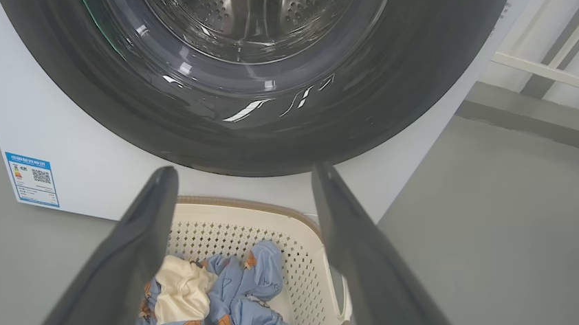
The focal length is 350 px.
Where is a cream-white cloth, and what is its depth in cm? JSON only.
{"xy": [186, 280], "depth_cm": 44.1}
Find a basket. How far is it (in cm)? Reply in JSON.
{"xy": [219, 225], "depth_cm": 52.7}
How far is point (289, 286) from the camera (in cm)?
53.6
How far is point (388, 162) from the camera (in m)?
0.467
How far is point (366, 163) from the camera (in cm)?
47.0
